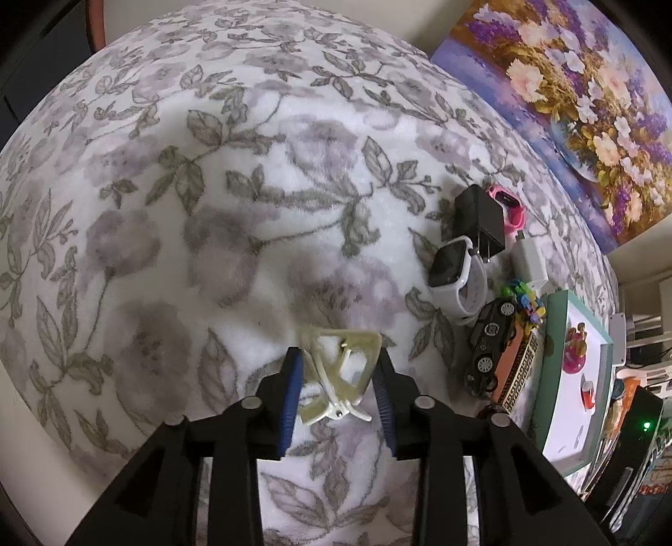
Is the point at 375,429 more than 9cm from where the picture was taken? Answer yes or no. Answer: yes
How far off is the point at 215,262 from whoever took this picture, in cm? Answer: 14.0cm.
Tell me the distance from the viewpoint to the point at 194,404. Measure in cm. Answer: Depth: 12.0cm.
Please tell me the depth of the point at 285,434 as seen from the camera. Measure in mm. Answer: I'd estimate 72mm.
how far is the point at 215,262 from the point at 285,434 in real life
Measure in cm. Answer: approx 10.7cm
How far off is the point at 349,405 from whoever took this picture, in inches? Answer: Its depth is about 4.8in.
